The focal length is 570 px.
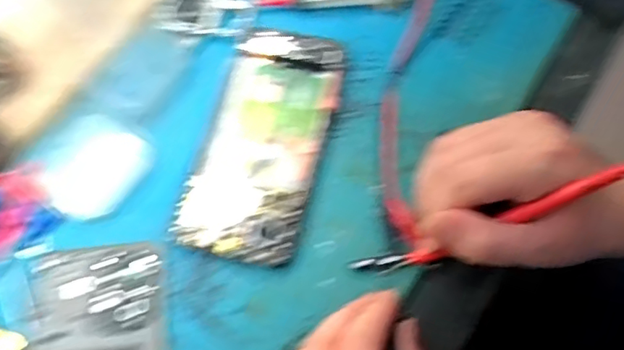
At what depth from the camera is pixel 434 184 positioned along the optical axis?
11.36 inches

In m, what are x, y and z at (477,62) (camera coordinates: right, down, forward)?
(0.110, -0.075, 0.376)

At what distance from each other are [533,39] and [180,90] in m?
0.238

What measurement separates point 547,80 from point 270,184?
19.0 cm

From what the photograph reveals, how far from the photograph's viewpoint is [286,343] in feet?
1.013

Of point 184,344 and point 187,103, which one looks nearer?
point 184,344

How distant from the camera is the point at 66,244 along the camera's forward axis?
337 millimetres

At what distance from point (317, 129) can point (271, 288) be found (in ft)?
0.332

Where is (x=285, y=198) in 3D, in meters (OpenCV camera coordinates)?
(-0.016, 0.014, 0.336)

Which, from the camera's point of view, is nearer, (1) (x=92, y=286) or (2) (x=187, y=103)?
(1) (x=92, y=286)

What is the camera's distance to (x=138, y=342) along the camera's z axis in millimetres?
311

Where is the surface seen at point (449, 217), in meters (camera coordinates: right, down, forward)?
(0.066, 0.020, 0.270)

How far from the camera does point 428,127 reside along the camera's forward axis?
0.359 meters

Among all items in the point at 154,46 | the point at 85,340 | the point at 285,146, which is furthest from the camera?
the point at 154,46

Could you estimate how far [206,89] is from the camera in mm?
377

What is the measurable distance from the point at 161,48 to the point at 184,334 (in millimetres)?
194

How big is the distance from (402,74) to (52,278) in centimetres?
24.9

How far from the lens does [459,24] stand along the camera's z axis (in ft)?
1.275

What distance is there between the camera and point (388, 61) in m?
0.378

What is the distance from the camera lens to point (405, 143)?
0.354 metres

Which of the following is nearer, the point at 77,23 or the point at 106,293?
the point at 106,293

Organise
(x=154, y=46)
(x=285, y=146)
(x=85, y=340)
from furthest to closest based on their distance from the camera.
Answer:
1. (x=154, y=46)
2. (x=285, y=146)
3. (x=85, y=340)

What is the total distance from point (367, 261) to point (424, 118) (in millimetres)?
102
